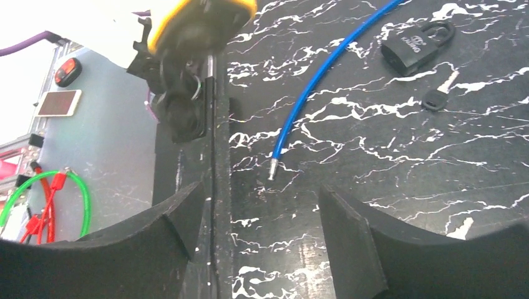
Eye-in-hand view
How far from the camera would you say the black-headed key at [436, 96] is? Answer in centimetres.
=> 34.1 cm
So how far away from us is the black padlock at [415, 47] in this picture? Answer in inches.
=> 13.9 in
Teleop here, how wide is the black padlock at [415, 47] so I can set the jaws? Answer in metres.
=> 0.053 m
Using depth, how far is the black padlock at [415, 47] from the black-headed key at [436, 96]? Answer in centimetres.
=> 7.2 cm
